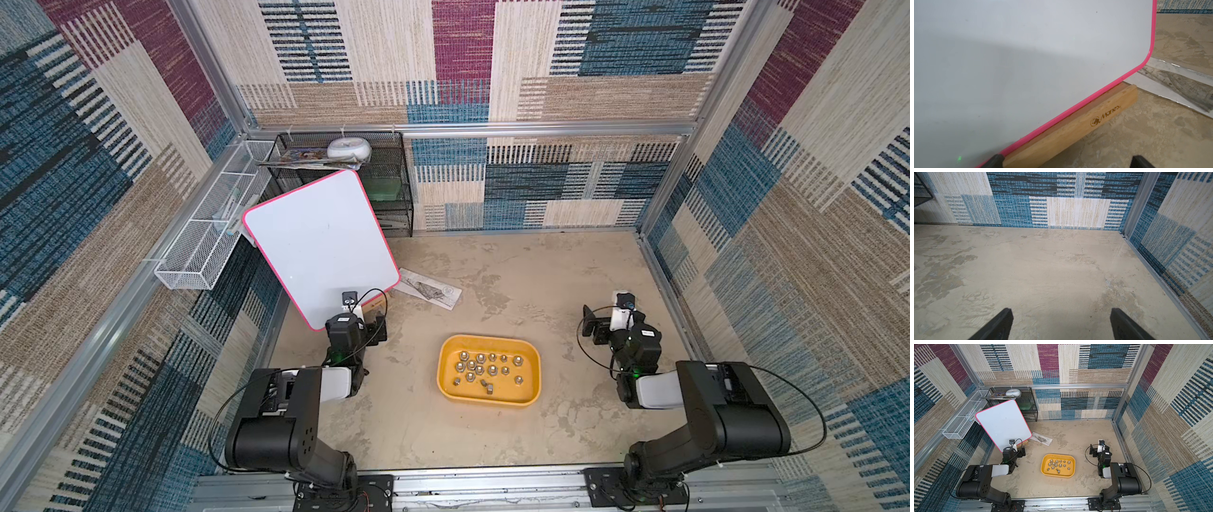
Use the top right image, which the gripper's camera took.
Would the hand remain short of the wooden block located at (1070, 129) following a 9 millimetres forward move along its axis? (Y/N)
Y

